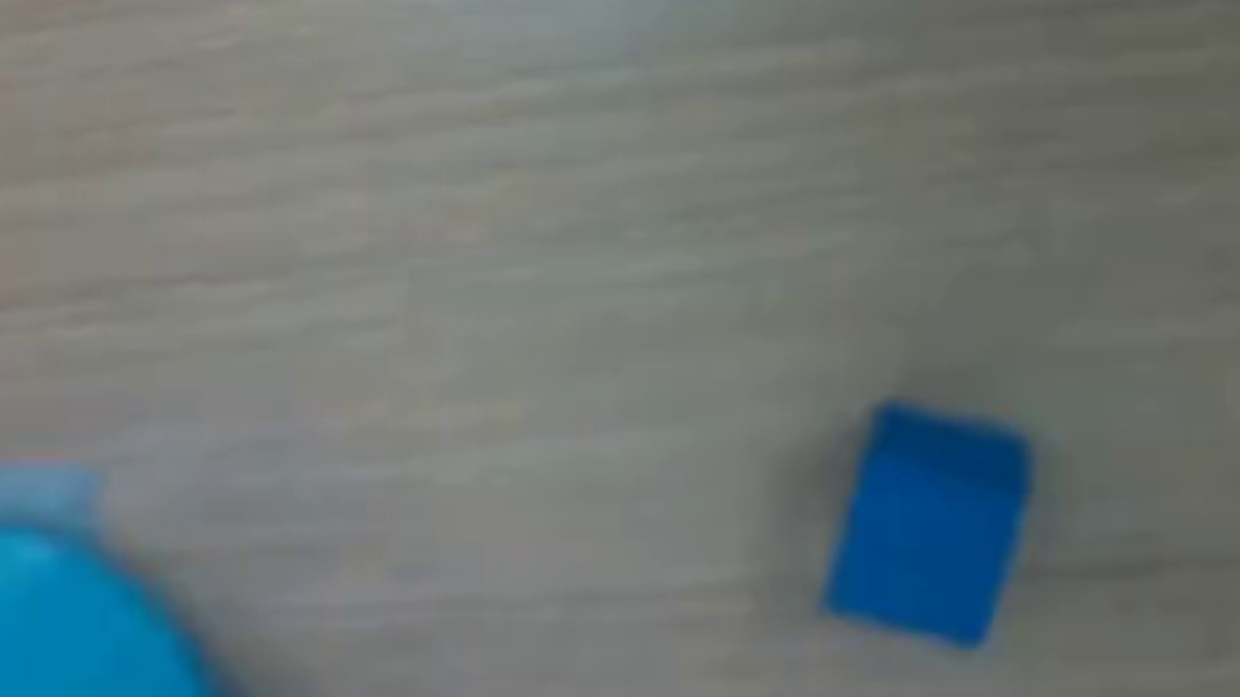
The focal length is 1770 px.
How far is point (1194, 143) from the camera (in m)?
0.273
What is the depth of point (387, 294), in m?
0.293
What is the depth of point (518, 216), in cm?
28.8
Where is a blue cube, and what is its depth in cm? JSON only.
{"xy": [939, 498], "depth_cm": 26.1}
